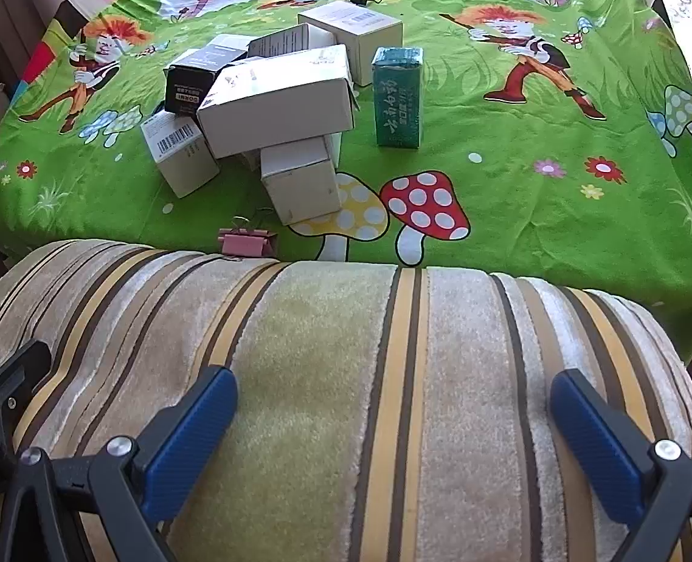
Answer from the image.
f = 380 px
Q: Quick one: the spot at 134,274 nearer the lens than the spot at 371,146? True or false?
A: true
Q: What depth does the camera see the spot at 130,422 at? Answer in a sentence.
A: That's 111 mm.
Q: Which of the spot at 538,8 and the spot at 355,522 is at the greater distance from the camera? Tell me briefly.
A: The spot at 538,8, I'd say.
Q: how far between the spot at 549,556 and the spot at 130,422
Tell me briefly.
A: Approximately 137 mm.
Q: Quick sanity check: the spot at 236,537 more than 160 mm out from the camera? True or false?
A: false
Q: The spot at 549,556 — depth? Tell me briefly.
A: About 67 mm from the camera.
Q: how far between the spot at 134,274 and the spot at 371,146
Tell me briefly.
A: Around 181 mm, point to point.
